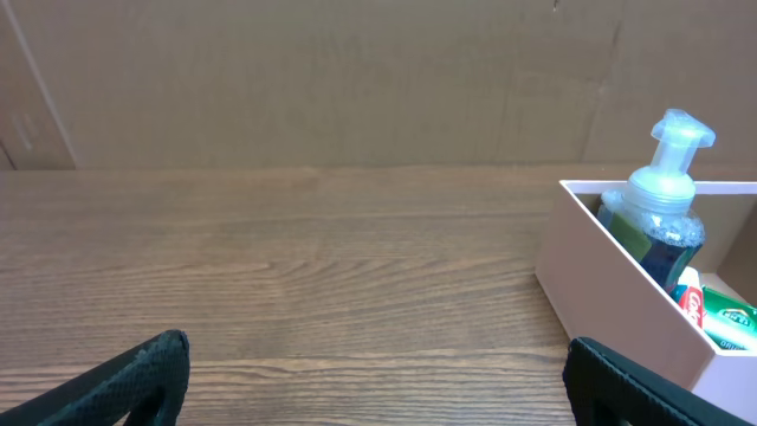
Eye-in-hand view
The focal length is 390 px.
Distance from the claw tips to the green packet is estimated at 346mm.
